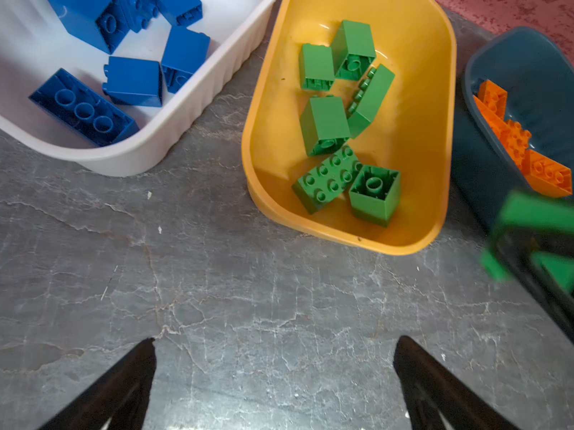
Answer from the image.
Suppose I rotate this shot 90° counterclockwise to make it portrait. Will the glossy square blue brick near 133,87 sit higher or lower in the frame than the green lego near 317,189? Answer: lower
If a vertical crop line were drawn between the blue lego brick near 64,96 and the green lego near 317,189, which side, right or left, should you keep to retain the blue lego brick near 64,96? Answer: left
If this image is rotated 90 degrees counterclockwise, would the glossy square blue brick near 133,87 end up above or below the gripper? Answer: below
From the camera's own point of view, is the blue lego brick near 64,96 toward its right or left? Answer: left
